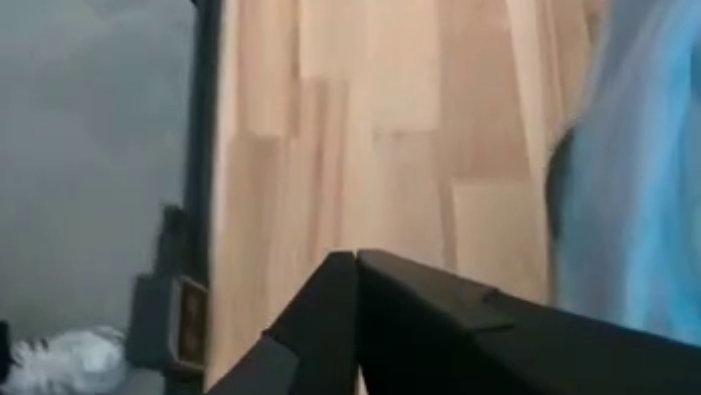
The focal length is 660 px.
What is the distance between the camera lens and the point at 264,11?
0.43 meters

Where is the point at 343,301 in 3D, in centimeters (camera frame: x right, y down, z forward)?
(-0.1, 1.3, 8.6)

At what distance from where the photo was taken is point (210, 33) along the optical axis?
0.43 metres

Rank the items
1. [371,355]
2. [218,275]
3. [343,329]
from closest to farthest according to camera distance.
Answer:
[343,329] → [371,355] → [218,275]

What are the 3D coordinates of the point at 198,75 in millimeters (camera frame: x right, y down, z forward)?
(-101, -81, 421)

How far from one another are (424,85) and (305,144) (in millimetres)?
81

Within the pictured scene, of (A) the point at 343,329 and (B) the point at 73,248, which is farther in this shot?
(B) the point at 73,248

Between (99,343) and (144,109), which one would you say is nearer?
(99,343)

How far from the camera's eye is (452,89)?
0.40 meters

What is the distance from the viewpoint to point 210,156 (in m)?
0.40

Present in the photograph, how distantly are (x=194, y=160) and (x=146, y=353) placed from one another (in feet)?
0.44

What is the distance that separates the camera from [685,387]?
0.178 ft

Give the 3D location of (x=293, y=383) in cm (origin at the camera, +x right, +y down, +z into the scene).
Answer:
(-0.6, 1.7, 6.1)

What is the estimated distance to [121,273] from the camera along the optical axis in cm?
119.5

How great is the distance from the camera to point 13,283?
1.21m

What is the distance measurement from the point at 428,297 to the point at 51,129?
1.39 m

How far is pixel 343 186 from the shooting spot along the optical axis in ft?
1.26

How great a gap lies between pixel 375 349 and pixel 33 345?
1.16m

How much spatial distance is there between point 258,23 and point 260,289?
17.9 cm

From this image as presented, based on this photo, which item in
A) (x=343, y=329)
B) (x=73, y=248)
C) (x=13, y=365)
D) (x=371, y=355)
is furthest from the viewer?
(x=73, y=248)

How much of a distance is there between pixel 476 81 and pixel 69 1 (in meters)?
1.30

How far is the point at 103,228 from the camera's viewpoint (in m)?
1.23

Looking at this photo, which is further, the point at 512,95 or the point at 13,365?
the point at 13,365
